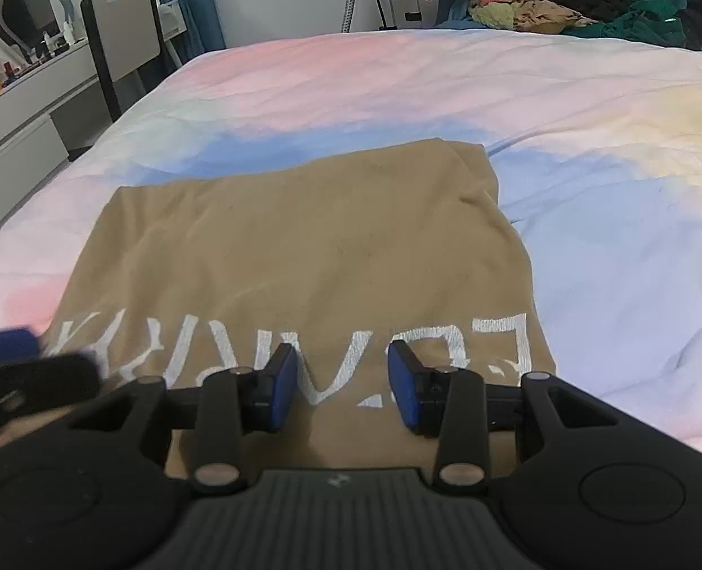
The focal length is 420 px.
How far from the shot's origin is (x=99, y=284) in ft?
0.586

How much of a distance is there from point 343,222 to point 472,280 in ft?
0.207

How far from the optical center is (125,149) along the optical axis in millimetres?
409

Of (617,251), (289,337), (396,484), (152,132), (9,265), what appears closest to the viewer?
(396,484)

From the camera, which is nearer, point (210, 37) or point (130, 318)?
point (130, 318)

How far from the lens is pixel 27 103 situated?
83.8 cm

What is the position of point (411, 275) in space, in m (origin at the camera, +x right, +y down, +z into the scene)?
(0.023, -0.004, 0.156)

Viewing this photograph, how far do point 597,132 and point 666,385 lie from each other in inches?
8.69

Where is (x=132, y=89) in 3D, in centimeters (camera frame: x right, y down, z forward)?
(-95.9, -84.7, 149.9)

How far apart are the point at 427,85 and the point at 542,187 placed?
18.8 centimetres

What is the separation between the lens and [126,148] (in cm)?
41.4

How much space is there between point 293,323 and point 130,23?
1.418 m

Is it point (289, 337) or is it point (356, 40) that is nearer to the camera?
point (289, 337)

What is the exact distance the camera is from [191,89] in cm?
49.1

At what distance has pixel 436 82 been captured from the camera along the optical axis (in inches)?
14.53

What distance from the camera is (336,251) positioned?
0.171m

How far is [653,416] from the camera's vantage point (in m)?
0.139

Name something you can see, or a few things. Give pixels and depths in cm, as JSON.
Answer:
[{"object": "white dresser", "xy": [7, 113], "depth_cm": 78.3}]
